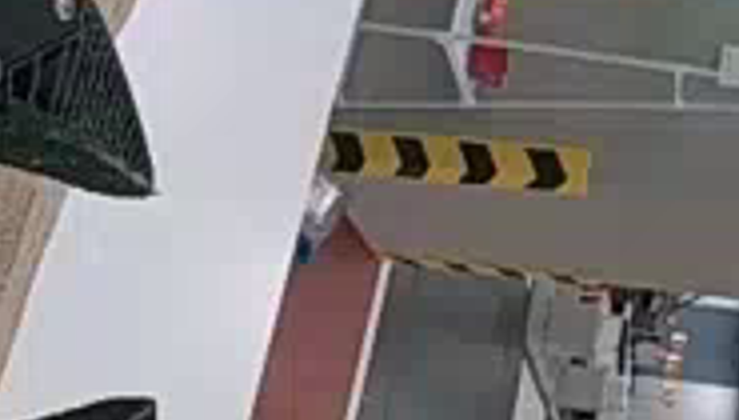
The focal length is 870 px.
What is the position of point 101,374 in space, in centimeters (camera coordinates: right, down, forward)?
(-11.8, 7.4, 39.3)

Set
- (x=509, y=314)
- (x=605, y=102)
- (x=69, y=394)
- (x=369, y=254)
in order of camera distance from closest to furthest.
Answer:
(x=69, y=394), (x=605, y=102), (x=369, y=254), (x=509, y=314)

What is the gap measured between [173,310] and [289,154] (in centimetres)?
14.3

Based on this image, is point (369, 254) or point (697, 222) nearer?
point (697, 222)

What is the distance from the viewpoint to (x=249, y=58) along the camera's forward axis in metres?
0.499

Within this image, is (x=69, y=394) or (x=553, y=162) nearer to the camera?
(x=69, y=394)

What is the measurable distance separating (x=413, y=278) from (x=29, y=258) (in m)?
3.444

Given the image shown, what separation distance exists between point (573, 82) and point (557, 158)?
0.752 feet

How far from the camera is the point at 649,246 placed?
251.7cm

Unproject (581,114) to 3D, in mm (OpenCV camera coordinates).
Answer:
(571, -255, 2312)

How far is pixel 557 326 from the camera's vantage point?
23.880 feet

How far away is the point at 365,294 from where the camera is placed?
3.158 m

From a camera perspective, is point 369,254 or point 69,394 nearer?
point 69,394

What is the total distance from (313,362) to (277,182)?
2.271 m

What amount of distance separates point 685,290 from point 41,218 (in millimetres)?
2725

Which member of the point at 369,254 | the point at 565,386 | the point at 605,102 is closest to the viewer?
the point at 605,102

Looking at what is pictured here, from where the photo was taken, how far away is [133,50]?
15.94 inches

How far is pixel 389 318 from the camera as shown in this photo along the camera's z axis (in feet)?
11.359

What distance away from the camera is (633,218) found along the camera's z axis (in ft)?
7.785

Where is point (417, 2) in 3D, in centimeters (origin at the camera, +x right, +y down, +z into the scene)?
(15.0, -61.0, 263.6)

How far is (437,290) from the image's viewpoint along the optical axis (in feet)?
13.473

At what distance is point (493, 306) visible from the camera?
5430 millimetres

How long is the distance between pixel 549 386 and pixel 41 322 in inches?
322.07
